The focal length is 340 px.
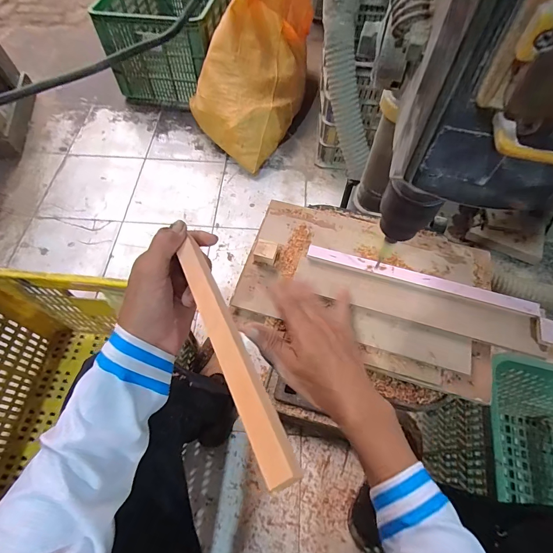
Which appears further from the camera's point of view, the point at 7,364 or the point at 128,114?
the point at 128,114

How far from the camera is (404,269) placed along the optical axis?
17.18 inches

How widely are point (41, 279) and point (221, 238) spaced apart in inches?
20.15

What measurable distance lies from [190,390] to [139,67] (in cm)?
133.5

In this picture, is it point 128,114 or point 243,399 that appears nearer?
point 243,399

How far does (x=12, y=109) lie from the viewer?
3.865 ft

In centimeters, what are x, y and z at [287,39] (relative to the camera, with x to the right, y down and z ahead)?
(3.8, -82.1, 117.1)

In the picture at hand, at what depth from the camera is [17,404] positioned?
2.594 feet

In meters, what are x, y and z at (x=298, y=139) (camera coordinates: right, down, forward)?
(0.085, -0.516, 1.285)

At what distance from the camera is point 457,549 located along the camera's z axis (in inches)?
10.33

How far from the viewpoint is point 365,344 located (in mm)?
408

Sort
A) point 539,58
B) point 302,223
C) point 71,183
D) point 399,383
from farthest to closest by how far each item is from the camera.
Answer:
1. point 71,183
2. point 302,223
3. point 399,383
4. point 539,58

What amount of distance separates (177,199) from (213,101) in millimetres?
349

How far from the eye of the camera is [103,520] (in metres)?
0.284

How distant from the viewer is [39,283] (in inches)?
26.55

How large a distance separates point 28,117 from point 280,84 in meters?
0.935

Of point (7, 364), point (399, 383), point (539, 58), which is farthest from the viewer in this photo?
point (7, 364)

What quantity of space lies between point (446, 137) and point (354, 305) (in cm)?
29.6

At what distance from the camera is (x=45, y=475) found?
0.271m

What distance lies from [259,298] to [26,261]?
0.905 metres

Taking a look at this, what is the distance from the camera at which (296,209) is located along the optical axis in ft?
1.686

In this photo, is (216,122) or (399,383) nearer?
(399,383)

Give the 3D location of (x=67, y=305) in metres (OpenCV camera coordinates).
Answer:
(-0.468, 0.066, 0.766)
